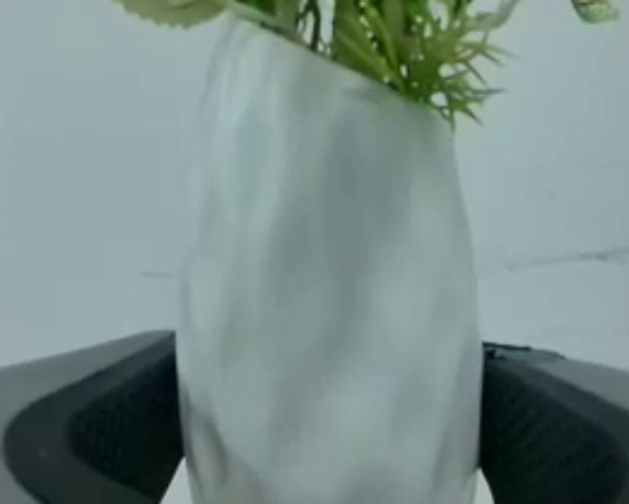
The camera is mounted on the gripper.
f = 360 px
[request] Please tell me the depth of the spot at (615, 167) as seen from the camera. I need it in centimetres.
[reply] About 46 centimetres.
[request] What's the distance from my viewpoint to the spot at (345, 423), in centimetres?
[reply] About 7 centimetres.
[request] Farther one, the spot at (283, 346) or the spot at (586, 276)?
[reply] The spot at (586, 276).
